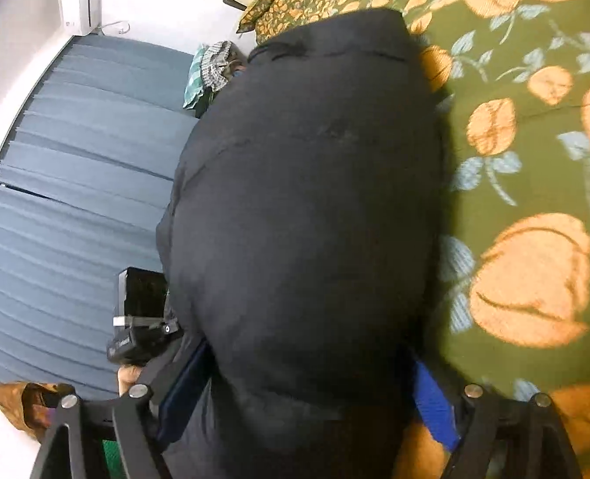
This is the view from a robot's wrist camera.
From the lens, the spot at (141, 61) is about 5.4 ft away.
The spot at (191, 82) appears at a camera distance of 5.9 ft.
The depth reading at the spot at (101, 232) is 4.8 ft.
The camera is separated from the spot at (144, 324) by 0.8 ft.
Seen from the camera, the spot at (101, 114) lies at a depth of 4.8 ft.
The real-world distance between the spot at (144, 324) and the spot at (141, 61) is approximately 8.0 ft.
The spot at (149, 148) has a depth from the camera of 5.5 ft.
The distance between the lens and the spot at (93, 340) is 4.4 ft.
